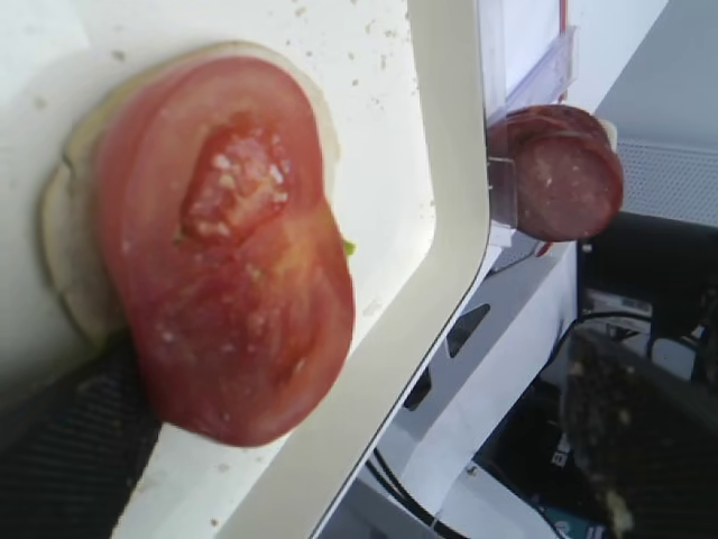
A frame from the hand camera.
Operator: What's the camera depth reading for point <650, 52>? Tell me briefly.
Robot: It's about 1487 mm away.
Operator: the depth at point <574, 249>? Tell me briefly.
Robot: I'd say 418 mm.
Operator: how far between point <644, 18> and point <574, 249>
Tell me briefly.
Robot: About 303 mm apart.
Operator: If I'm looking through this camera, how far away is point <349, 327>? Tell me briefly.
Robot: About 155 mm.
